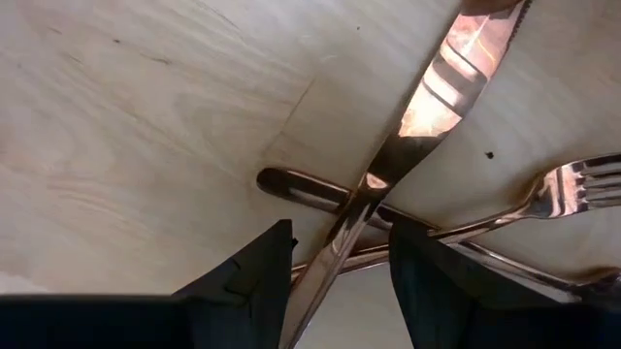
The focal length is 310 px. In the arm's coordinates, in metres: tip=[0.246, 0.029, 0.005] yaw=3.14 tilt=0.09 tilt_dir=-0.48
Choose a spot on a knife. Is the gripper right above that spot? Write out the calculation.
Knife: at (437, 87)
Spot straight below the gripper: (341, 215)
Error right in the picture ≈ 0.031 m
Error up in the picture ≈ 0.047 m
Picture right, in the arm's axes = (cos(yaw), sin(yaw)) = (cos(3.14), sin(3.14)) = (-1.000, 0.002)
Picture up, in the arm's axes = (-sin(yaw), cos(yaw)) = (-0.002, -1.000)
Move = error right × picture right + error up × picture up = 0.031 × (-1.000, 0.002) + 0.047 × (-0.002, -1.000) = (-0.031, -0.047) m
Target = tip + move = (0.246, 0.029) + (-0.031, -0.047) = (0.215, -0.018) m
Distance to move = √((-0.031)² + (-0.047)²) = 0.056 m
Lined up (within 0.02 m)? 0.056 ≥ 0.02, so no
